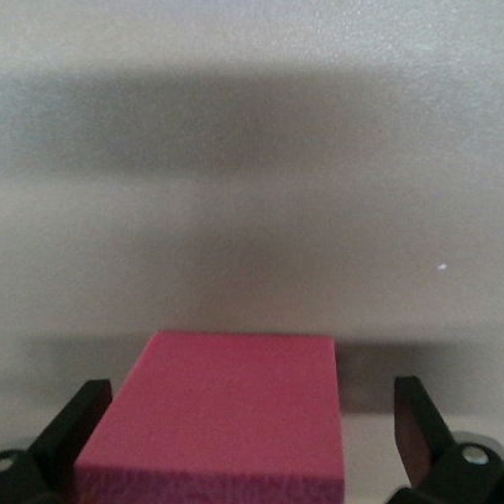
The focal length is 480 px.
<question>How much space is there between your fingertips and the pink block at column 218, row 418? (in centimeters) A rough figure will do.</question>
<answer>Around 5cm, I'd say.</answer>
